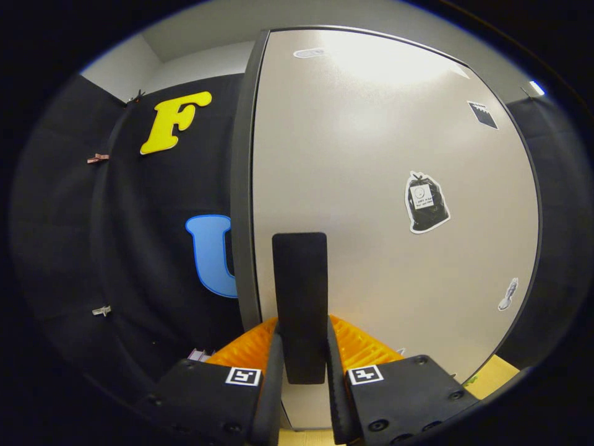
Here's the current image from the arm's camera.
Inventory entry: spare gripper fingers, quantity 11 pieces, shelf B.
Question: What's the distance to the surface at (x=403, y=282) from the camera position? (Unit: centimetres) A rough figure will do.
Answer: 16 cm

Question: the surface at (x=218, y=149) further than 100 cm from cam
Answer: no

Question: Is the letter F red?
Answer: No, it's yellow.

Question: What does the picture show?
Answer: A gripper with orange fingers is at a black upright handle on a pale door or panel with stickers, beside a black curtain with large colored letters.

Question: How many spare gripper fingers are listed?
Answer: The entry lists 11 pieces.

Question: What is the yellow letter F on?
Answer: The black curtain

